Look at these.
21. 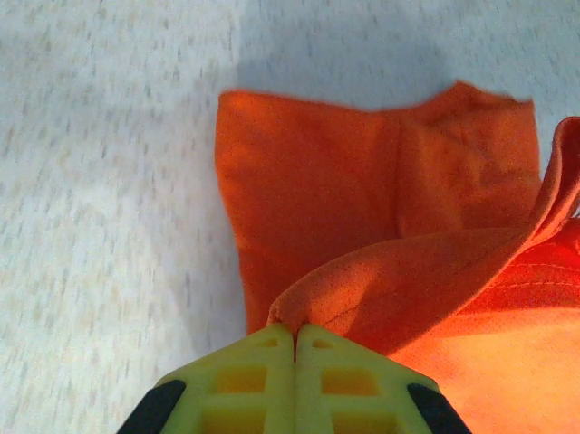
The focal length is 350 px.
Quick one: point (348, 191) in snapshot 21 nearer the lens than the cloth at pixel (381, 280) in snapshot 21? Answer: no
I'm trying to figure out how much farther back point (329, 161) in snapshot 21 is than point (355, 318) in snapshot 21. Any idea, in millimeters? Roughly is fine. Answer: 102 millimeters
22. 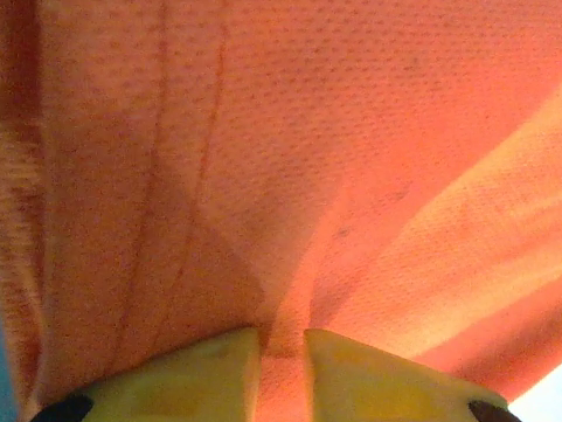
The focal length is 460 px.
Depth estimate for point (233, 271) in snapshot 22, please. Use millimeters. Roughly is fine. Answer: 78 millimeters
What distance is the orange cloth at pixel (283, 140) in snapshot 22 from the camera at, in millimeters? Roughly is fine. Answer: 68 millimeters
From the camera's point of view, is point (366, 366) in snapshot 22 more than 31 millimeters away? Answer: yes
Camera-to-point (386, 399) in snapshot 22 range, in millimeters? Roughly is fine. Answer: 73 millimeters
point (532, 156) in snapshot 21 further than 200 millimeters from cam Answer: yes
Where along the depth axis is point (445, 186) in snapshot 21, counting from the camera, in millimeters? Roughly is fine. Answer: 235 millimeters
